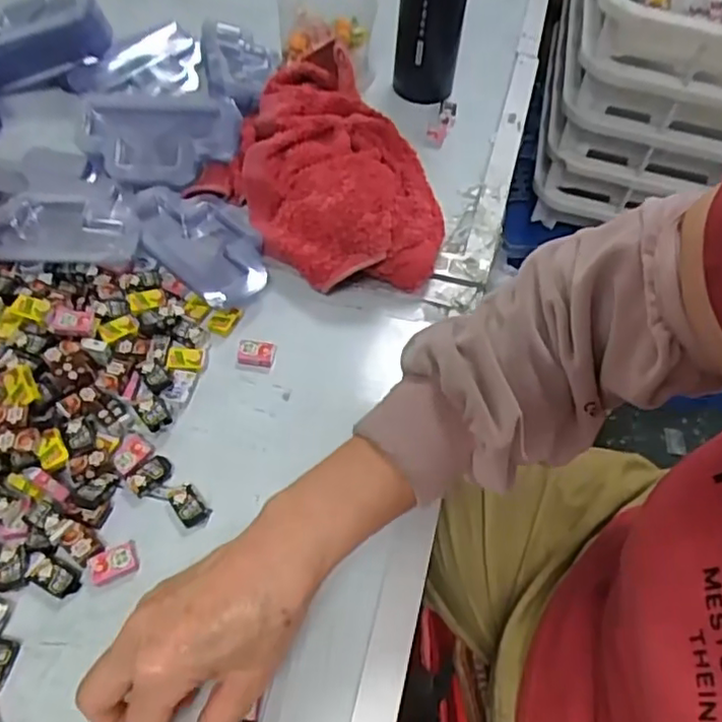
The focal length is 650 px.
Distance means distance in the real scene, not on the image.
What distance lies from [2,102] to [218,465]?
18.07 inches

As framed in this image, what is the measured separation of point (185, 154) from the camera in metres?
0.560

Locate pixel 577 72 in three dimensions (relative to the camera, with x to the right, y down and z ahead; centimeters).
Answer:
(25.4, -33.8, 75.9)

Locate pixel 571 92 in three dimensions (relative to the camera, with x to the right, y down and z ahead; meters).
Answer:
(0.243, -0.310, 0.748)

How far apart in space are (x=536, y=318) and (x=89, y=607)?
303 millimetres

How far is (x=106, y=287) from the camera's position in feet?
1.632

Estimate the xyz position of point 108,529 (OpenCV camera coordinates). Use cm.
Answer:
(-15.8, 10.5, 40.7)

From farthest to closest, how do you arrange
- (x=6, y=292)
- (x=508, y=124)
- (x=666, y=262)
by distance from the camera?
(x=508, y=124), (x=6, y=292), (x=666, y=262)

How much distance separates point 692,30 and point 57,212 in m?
0.623

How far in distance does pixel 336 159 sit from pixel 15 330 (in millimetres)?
277

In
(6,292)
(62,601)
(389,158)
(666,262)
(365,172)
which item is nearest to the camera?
(666,262)

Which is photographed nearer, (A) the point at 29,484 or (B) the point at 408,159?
(A) the point at 29,484

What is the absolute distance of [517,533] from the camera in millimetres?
503

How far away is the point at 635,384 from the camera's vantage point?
0.305 m

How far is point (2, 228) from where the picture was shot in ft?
1.729

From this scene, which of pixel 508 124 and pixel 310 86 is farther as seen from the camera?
pixel 508 124

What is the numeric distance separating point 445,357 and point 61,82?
529 mm

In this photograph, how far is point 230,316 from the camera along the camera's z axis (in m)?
0.499

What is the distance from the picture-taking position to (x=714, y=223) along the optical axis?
26.0cm

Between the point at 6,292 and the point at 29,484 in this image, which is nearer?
the point at 29,484

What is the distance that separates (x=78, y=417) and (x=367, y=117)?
0.360 meters

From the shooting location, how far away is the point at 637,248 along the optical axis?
293 millimetres

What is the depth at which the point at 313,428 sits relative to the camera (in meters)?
0.459
